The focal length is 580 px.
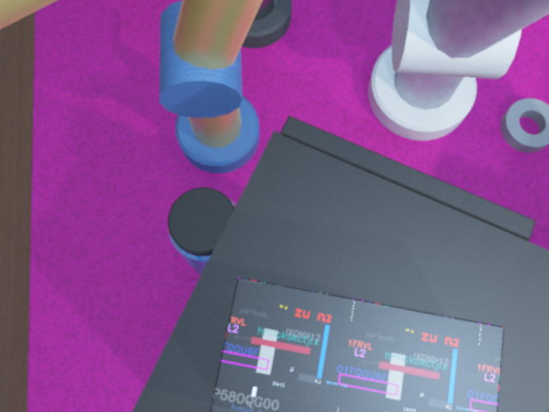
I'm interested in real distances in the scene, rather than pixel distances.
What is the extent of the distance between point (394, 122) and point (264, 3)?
0.211 meters

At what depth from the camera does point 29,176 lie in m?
1.396

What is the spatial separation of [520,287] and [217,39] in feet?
0.935

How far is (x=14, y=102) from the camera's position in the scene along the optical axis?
1.450m

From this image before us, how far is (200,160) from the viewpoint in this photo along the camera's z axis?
0.668m

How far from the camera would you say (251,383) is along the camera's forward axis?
261 millimetres

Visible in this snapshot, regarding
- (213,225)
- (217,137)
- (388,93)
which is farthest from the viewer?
(388,93)

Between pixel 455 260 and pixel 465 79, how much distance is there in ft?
1.340

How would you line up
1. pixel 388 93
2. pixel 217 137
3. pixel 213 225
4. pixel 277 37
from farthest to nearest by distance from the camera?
pixel 277 37 > pixel 388 93 > pixel 217 137 > pixel 213 225

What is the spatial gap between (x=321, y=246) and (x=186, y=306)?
88 mm

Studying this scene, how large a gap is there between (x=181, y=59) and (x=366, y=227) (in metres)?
0.244

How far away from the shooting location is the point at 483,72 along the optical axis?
0.570 m

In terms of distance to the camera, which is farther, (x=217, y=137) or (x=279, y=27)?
(x=279, y=27)

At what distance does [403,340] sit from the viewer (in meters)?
0.265

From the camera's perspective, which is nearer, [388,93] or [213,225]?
[213,225]

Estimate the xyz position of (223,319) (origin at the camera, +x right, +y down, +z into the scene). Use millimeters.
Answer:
(-30, 67, 339)

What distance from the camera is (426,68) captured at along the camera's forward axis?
0.569 metres

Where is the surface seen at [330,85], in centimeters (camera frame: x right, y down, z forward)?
(7.1, -15.3, 73.0)

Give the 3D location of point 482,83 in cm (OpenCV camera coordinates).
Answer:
(26.4, -15.5, 72.9)

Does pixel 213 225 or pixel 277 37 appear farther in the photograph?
pixel 277 37

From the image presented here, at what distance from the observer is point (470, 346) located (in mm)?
264

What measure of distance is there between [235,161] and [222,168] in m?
0.020

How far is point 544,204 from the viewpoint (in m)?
0.684
